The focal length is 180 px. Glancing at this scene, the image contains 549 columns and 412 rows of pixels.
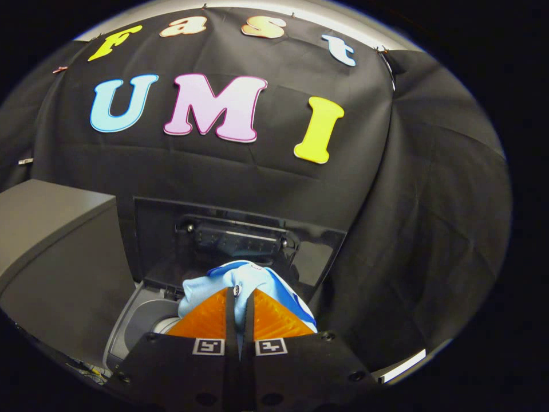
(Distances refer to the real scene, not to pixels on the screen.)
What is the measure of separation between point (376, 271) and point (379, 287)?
0.081 meters

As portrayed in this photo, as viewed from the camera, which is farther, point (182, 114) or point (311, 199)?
point (311, 199)

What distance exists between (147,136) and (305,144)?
601 millimetres

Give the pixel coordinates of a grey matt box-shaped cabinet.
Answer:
(44,252)

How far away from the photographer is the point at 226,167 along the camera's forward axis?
0.636 metres

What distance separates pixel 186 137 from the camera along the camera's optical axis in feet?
1.850

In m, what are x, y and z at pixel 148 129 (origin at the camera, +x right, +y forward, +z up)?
(-0.452, 0.510, 0.336)

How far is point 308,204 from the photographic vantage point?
2.430 feet

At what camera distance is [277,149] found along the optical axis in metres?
0.641

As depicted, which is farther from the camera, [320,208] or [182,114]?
[320,208]

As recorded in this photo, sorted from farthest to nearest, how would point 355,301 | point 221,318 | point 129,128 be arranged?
point 355,301
point 129,128
point 221,318

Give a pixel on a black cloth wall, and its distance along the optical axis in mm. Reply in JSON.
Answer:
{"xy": [227, 172], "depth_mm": 645}

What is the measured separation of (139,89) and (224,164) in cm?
52.2

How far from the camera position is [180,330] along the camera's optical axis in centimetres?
6.7

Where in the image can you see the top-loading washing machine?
(141, 321)

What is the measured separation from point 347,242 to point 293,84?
0.792 m

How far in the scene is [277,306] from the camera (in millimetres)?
109

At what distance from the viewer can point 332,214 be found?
2.542 feet

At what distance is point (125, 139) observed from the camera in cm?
49.3

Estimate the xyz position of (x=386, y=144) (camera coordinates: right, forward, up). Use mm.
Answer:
(528, 684, 316)
